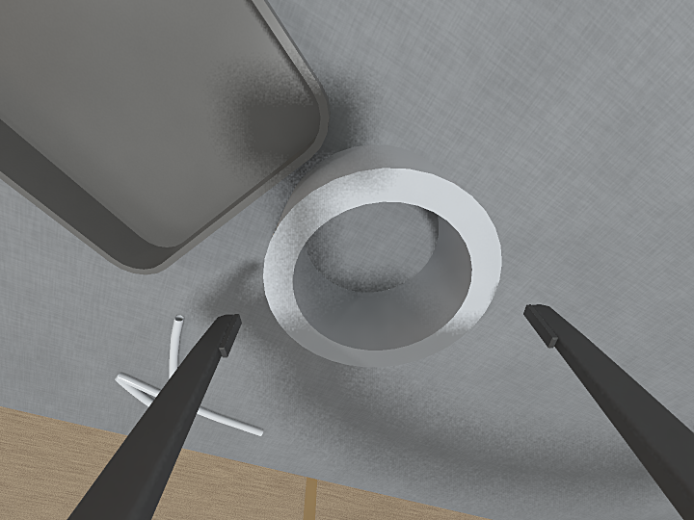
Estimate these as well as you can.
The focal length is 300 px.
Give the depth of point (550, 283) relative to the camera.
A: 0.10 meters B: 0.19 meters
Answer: B: 0.19 meters
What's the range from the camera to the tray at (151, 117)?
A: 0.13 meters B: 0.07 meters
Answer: A: 0.13 meters
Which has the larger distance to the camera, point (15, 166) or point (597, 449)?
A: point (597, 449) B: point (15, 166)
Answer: A: point (597, 449)
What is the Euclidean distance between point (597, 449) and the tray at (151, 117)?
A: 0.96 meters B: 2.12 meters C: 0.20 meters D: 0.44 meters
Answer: D: 0.44 meters
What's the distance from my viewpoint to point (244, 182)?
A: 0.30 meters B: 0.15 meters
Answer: B: 0.15 meters
